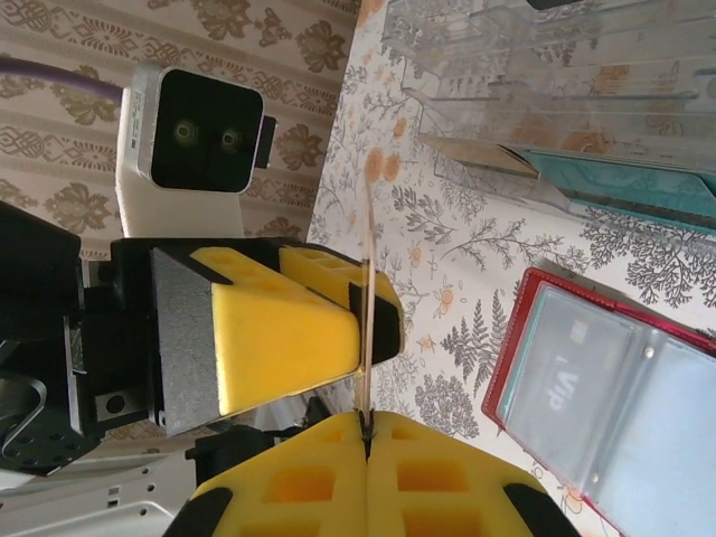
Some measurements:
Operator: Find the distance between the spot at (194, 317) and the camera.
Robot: ~11.5 cm
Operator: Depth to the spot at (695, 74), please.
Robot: ~20.3 cm
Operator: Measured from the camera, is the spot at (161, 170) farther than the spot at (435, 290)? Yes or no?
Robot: no
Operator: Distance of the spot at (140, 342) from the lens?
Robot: ~14.9 cm
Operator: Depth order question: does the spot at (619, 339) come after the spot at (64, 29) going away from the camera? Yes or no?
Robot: no
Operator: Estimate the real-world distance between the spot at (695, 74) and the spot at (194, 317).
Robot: ~24.2 cm
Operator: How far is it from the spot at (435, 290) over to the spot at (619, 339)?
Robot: ~16.2 cm
